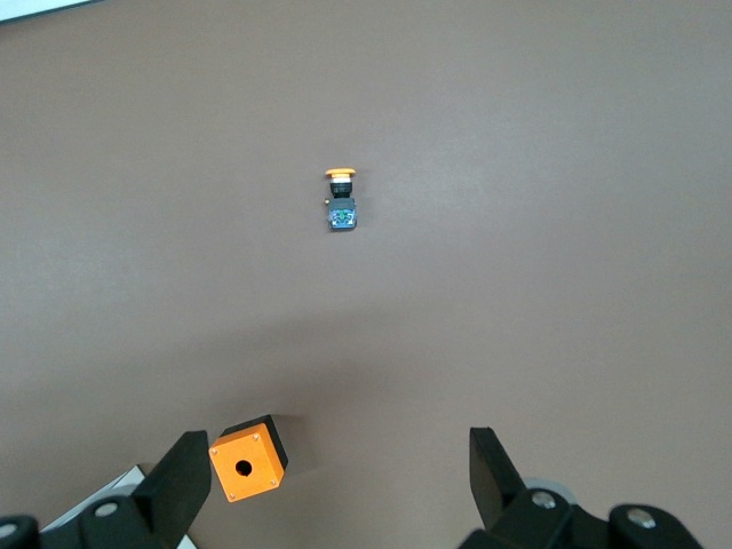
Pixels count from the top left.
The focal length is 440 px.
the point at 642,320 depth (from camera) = 23.6 in.
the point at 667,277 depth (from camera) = 23.4 in.
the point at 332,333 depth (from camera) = 24.2 in.
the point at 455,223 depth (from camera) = 23.5 in.
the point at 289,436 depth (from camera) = 24.7 in.
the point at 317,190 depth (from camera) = 23.5 in.
